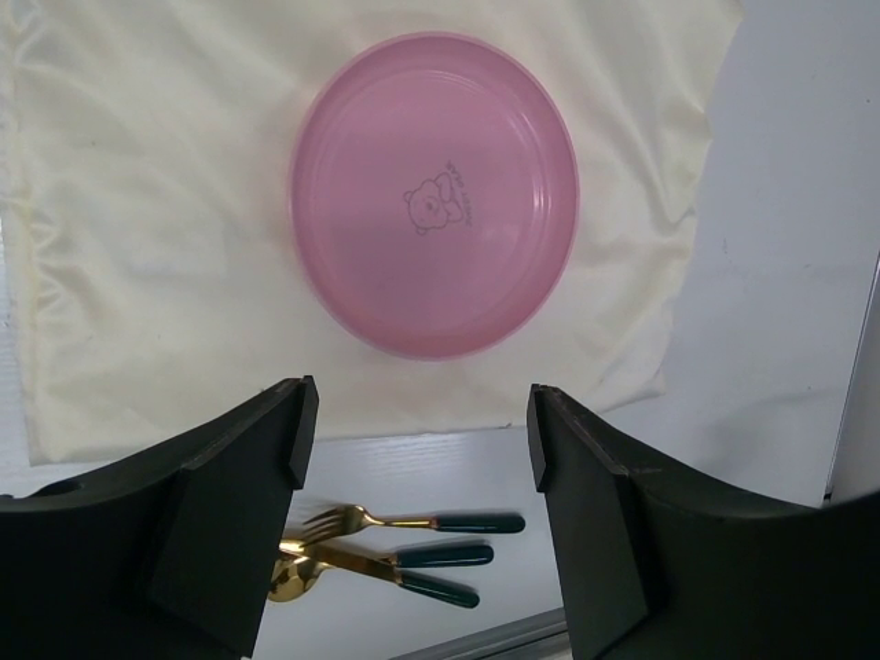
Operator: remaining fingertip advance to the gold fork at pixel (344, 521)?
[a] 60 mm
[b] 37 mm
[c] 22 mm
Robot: [a]
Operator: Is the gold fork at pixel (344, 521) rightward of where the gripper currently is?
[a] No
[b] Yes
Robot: [a]
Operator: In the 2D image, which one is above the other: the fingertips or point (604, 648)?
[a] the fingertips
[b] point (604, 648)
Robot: [a]
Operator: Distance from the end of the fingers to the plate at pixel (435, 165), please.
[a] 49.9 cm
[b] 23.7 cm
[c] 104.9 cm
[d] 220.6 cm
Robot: [b]
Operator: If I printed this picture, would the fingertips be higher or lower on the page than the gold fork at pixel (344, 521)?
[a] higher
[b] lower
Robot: [a]
